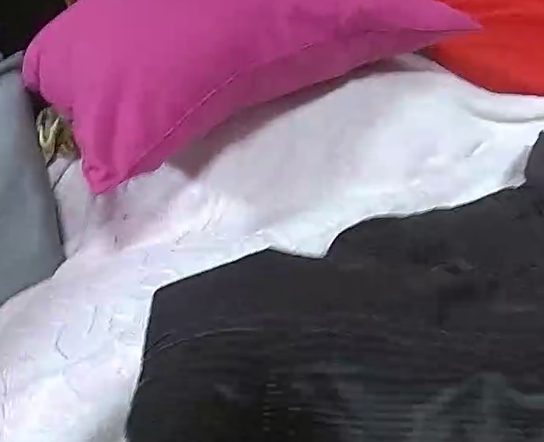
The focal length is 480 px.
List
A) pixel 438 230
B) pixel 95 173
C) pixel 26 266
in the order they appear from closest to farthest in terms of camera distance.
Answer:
1. pixel 438 230
2. pixel 95 173
3. pixel 26 266

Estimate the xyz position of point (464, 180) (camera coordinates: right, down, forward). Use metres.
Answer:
(0.155, -0.039, 0.366)

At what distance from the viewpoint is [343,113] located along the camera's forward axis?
0.423m

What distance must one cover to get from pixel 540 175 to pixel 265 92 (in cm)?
21.8

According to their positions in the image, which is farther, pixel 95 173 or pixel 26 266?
pixel 26 266

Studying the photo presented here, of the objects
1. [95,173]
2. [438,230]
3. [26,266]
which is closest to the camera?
[438,230]

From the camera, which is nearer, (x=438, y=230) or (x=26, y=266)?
(x=438, y=230)

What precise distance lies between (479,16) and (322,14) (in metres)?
0.378

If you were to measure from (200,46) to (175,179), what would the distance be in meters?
0.142

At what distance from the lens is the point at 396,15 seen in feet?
1.293

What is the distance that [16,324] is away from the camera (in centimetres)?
32.3

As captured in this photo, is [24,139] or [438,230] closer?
[438,230]

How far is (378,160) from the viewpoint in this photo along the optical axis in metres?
0.406

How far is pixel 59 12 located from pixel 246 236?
562 mm

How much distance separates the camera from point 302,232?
13.69 inches

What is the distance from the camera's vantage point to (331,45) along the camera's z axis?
0.373 m

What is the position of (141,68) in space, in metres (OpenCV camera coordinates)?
(-0.089, -0.112, 0.320)

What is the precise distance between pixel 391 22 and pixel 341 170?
0.145 metres

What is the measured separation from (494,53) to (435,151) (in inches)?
11.65

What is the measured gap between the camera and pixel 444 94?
445mm

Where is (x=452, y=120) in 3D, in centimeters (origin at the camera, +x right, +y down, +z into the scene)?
(16.8, -10.1, 42.4)

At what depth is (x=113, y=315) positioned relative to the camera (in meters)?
0.301

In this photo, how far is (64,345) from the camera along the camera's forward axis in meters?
0.284
